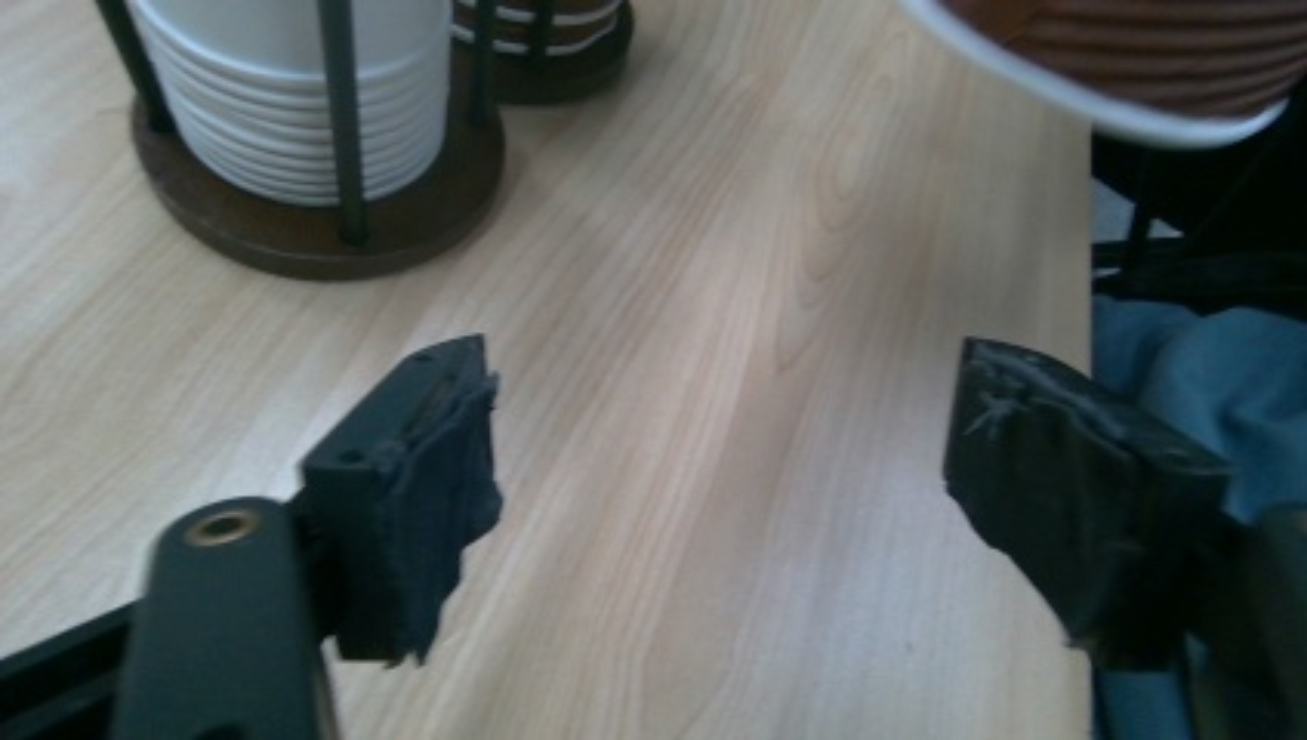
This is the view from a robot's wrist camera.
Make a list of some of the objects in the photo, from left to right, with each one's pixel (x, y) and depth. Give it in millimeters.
1. stack of white cups: [245, 81]; 157 mm
2. blue fabric: [1234, 380]; 280 mm

